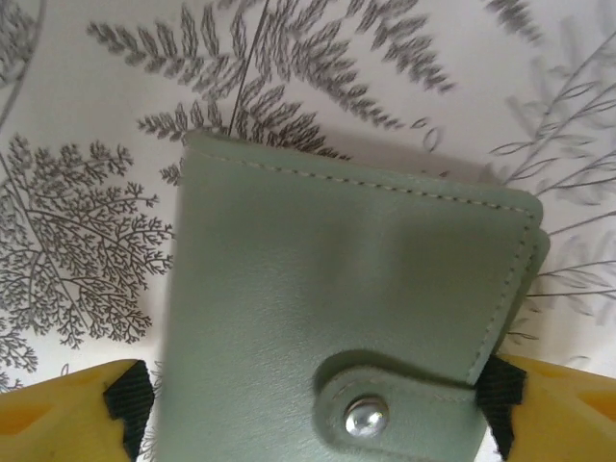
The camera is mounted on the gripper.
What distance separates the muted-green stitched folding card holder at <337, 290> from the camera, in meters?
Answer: Roughly 0.080 m from the viewpoint.
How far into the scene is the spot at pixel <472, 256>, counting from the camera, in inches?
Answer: Close to 3.1 in.
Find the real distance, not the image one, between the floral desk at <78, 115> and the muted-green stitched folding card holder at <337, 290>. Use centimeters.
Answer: ~7.1 cm
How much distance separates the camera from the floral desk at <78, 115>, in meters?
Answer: The floral desk at <78, 115> sits about 0.085 m away.
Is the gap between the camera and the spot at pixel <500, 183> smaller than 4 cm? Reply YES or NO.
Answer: NO.
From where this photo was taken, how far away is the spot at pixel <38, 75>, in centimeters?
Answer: 8.3 cm or so.
